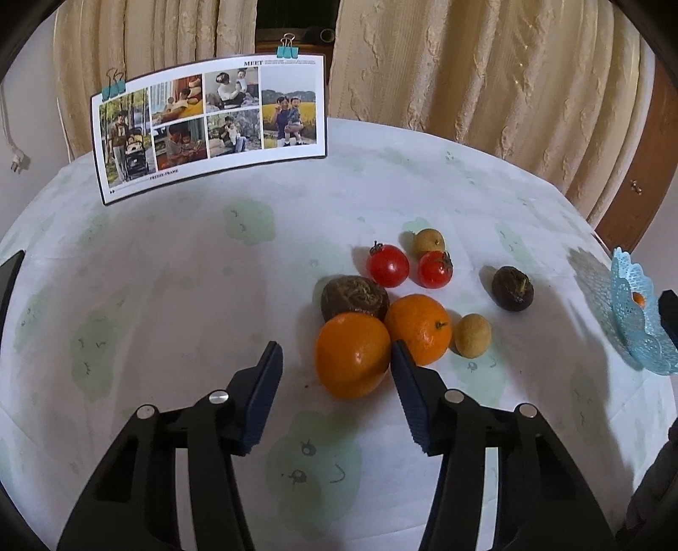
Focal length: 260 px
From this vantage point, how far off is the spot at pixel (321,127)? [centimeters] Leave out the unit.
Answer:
28.8
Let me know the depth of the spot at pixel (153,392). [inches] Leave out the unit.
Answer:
4.2
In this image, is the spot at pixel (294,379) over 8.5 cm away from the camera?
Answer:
yep
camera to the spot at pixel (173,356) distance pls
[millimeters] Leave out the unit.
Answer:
125
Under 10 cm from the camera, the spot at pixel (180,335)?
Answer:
nope
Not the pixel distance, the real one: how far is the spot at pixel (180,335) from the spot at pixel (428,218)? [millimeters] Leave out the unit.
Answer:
236
